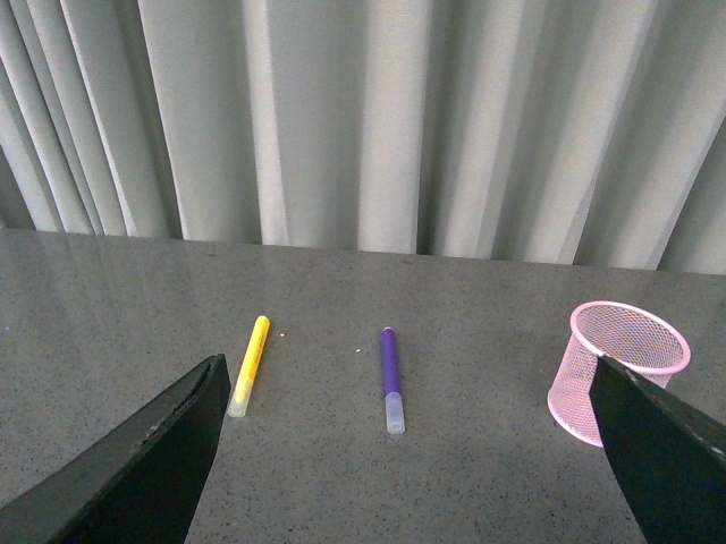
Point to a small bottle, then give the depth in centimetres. No small bottle in view.
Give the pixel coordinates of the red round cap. Can't see any red round cap.
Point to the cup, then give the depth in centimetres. <575, 383>, 38.4 centimetres
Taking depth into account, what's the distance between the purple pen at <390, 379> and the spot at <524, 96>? 39.3 centimetres.
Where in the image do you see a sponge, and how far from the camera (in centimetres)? Not visible.
